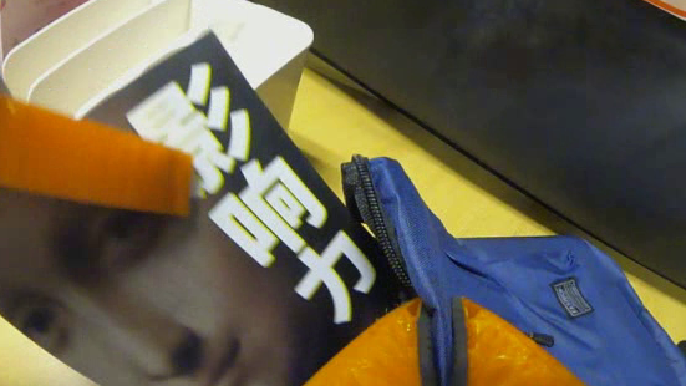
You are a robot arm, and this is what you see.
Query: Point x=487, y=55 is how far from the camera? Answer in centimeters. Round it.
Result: 39 centimeters
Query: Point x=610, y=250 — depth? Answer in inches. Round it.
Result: 18 inches
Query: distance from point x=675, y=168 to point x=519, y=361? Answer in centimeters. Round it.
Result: 39 centimeters
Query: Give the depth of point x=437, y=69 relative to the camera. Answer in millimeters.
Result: 453 millimeters
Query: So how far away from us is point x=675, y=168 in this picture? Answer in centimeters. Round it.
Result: 32 centimeters
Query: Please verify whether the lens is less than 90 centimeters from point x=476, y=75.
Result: yes
